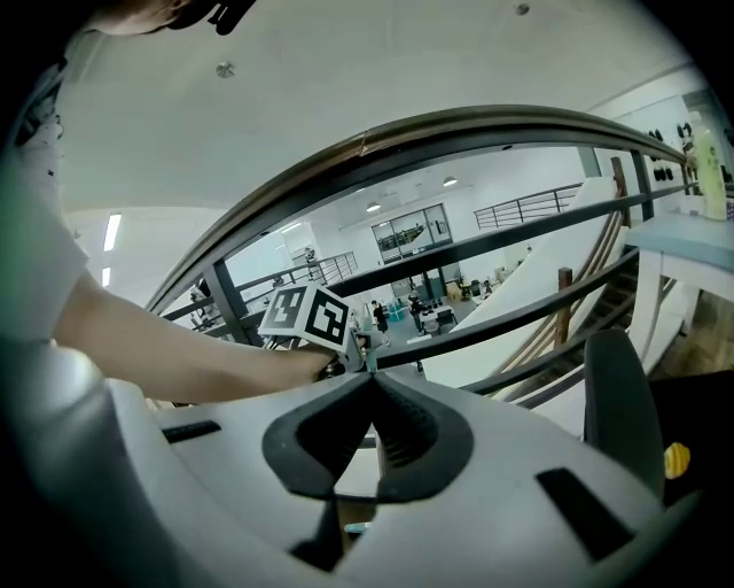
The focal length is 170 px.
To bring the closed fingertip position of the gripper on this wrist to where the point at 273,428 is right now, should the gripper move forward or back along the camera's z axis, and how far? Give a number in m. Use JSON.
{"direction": "back", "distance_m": 0.057}

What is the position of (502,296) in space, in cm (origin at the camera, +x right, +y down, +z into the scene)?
(153.4, 8.2, 175.9)

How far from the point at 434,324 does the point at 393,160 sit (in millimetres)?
5464

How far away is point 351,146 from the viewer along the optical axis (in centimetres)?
23.2

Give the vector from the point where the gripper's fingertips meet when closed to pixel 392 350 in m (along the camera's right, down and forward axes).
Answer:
(0.052, 0.080, 0.259)

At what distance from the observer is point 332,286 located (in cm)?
31.9

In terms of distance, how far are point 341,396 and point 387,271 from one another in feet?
0.796

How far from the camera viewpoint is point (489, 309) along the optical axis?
1775 mm

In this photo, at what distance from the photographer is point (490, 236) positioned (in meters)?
0.261

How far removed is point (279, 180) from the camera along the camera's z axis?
25.8 centimetres

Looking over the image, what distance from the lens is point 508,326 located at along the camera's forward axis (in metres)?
0.297

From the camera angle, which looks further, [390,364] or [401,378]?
[390,364]

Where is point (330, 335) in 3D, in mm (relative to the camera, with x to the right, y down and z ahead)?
(-45, 50, 184)

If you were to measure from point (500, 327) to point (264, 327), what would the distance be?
0.400 metres

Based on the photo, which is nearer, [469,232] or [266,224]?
[266,224]

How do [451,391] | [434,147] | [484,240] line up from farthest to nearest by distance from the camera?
[484,240]
[434,147]
[451,391]

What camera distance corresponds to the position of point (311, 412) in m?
0.062

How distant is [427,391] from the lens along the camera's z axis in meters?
0.078

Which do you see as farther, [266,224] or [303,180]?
[266,224]

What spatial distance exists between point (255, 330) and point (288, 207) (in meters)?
0.330

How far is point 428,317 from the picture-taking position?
5247 mm

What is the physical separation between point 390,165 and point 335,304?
9.20 inches

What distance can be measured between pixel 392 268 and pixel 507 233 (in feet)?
0.715

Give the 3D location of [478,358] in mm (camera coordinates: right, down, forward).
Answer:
(1314, 849, 1865)

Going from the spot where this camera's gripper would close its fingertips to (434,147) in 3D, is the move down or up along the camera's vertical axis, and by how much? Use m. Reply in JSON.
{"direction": "up", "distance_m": 0.283}

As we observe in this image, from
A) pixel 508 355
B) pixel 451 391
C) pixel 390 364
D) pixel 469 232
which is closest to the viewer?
pixel 451 391

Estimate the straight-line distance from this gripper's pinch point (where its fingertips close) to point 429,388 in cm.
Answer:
4.5
